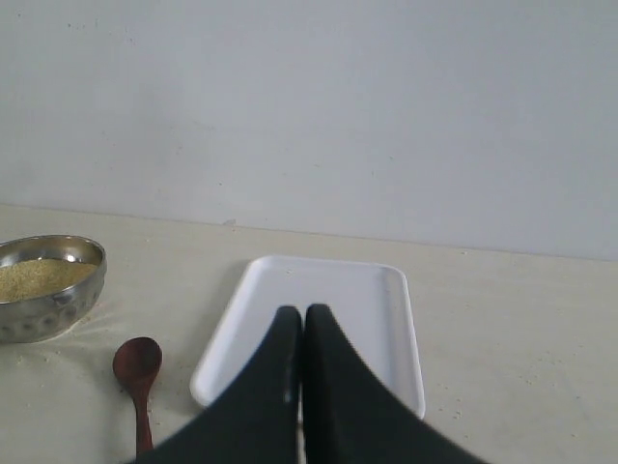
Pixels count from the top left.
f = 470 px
- How far is the surface at (467, 72) from me, looking through this camera? [cm]
- approx. 57.5 centimeters
- How far is the surface at (367, 371) from me, looking through this camera? [cm]
- approx. 8.6 centimeters
- Can you tell how far the surface at (23, 119) is from the camera? [cm]
- approx. 70.1 centimeters
- How much distance lies between the surface at (221, 171) and the surface at (150, 116), point to point? [cm]
- approx. 12.3 centimeters
